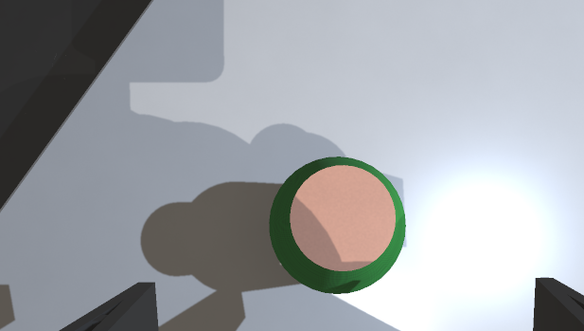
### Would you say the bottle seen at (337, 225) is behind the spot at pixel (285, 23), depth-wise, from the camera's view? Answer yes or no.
no

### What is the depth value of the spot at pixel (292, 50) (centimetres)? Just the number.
33.6

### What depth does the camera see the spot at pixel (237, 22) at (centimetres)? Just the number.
33.9

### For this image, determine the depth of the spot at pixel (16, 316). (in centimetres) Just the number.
32.2

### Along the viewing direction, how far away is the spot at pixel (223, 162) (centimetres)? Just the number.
32.9

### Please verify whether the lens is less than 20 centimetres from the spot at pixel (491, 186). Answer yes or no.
no

